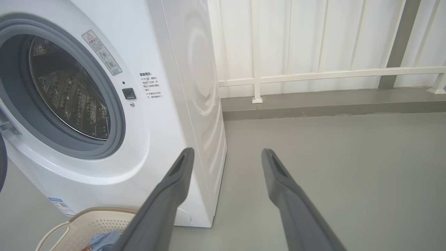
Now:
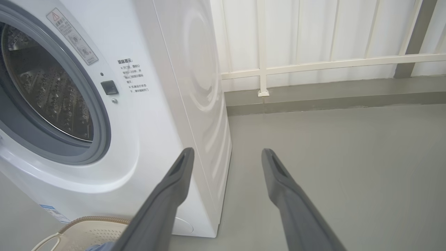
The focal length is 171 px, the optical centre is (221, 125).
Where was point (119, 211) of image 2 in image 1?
[124, 203]
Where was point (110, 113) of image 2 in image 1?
[126, 114]
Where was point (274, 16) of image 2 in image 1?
[267, 30]
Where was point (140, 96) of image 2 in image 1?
[155, 101]
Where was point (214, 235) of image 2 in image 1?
[209, 225]
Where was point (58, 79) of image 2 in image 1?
[69, 83]
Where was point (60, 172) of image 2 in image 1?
[73, 165]
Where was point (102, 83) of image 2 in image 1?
[123, 90]
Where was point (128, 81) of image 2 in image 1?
[146, 89]
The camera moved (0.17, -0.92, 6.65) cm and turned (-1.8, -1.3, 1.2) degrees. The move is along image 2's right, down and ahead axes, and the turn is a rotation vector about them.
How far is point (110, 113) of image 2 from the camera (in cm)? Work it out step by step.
In image 1: (126, 114)
Lens distortion: small
Corrected for the turn = (126, 114) rotated by (1.8, 1.3, -1.2) degrees = (131, 111)
Parallax in x = 131 - 110 = 21 px
Pixels from centre = 131 - 221 = -90 px
Depth = (focal length * move right - pixels from centre * move ahead) / parallax = (171 * 0.17 - (-90) * 6.65) / 21 = (29.07 - (-598.5)) / 21 = 627.57 / 21 = 29.9 cm
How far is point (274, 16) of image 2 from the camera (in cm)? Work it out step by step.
In image 1: (267, 30)
Lens distortion: small
Corrected for the turn = (267, 30) rotated by (1.8, 1.3, -1.2) degrees = (270, 21)
Parallax in y = 21 - 16 = 5 px, too small to triangulate
Depth ≈ 84.2 cm
